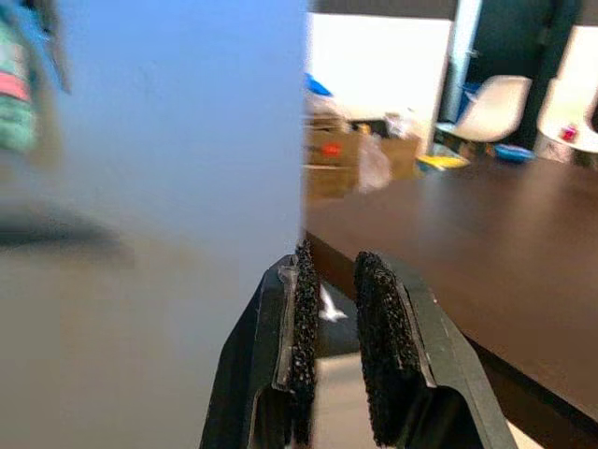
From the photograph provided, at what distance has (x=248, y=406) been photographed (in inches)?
2.57

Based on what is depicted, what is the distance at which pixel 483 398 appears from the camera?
0.07m

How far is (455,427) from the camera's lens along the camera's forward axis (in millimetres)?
65

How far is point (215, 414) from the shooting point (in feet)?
0.22

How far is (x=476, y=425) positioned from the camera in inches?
2.44

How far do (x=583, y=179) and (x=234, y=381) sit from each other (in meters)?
1.11

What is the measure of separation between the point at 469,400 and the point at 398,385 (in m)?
0.01

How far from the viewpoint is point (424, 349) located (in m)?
0.07

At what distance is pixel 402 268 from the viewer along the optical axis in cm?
9.2

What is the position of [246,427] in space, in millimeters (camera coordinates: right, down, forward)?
(-9, 35, 64)

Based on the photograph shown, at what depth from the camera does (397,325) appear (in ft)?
0.25

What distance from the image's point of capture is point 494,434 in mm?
61

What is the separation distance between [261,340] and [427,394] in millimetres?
31

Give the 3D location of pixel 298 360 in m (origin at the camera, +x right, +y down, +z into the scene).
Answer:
(0.000, 0.025, 0.069)

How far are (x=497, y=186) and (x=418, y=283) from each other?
92.8 centimetres

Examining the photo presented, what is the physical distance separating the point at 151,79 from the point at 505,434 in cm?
27.9

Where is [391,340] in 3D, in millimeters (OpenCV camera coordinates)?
(18, 24, 74)

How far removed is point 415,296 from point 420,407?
0.02m
